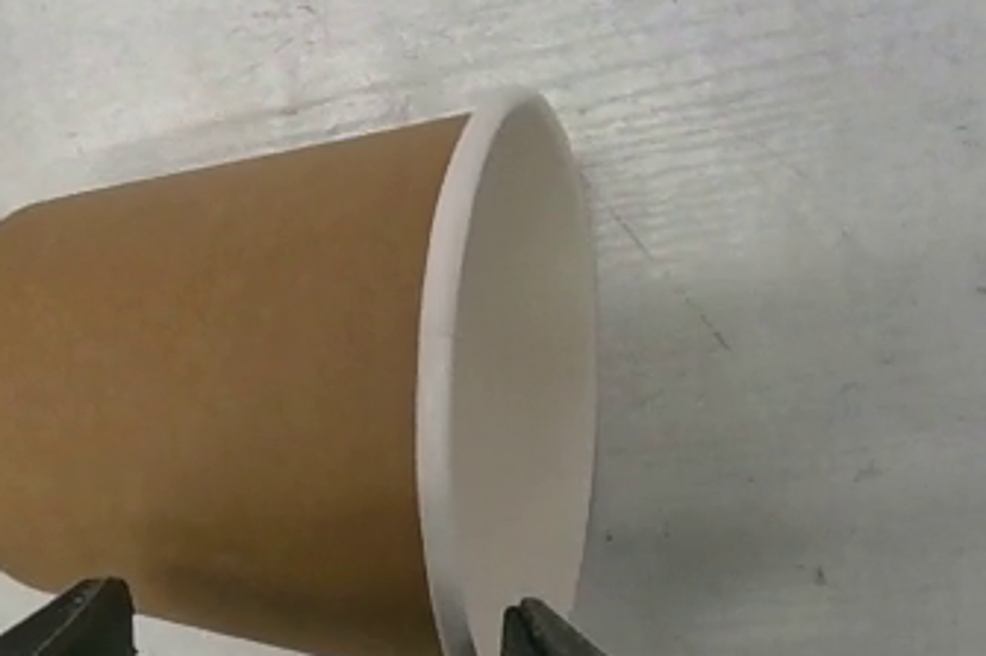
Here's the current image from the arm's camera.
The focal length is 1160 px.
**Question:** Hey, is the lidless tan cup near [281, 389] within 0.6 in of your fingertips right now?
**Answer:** no

